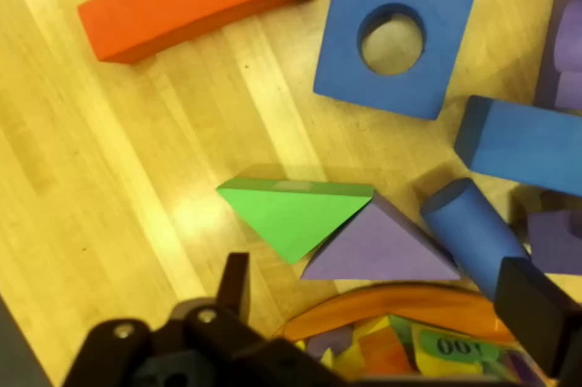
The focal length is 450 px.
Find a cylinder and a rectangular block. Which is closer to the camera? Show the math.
Cylinder: pixel (468, 228), depth ≈ 26.0 cm
Rectangular block: pixel (560, 151), depth ≈ 22.5 cm
Comparison: 22.5 < 26.0
Closer: rectangular block
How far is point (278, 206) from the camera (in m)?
0.294
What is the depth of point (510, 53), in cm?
27.3
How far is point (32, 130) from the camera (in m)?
0.363
